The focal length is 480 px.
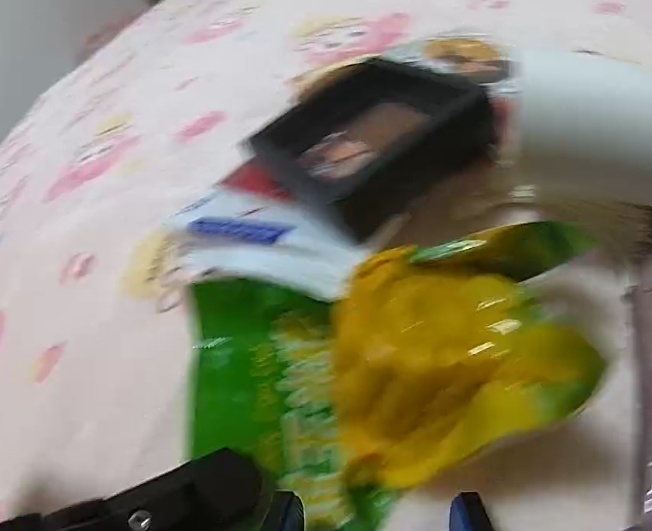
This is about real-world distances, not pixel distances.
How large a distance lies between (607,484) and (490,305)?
0.054 m

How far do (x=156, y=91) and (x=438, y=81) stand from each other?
0.308 metres

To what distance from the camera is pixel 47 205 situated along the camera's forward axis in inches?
12.77

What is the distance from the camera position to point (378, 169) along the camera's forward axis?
0.459 ft

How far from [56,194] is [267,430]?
29.9 cm

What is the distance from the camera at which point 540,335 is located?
3.82 inches

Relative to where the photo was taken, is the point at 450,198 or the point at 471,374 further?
the point at 450,198

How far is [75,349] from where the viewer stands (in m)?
0.205

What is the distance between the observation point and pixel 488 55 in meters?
0.231

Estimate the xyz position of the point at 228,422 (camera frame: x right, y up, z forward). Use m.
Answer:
(-0.030, -0.046, 0.135)

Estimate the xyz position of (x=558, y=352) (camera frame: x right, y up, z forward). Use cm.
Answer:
(5.0, -1.7, 9.4)

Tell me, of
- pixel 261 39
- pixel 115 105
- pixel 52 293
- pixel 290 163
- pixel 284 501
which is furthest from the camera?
pixel 115 105

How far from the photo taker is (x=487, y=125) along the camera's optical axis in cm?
15.0

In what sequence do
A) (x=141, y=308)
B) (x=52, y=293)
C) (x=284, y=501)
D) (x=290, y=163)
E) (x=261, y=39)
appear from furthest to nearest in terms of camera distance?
1. (x=261, y=39)
2. (x=52, y=293)
3. (x=141, y=308)
4. (x=290, y=163)
5. (x=284, y=501)

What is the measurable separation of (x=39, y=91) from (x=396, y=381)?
232.7 cm

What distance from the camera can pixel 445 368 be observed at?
0.101 m

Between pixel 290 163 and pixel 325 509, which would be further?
pixel 290 163

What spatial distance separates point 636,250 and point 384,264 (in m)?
0.081

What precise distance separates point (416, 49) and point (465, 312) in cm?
20.6

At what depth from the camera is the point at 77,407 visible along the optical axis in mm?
181

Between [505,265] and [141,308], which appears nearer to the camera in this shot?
[505,265]

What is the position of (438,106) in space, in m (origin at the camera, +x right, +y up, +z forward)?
(0.037, 0.057, 0.159)

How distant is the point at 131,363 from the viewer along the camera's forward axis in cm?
18.4
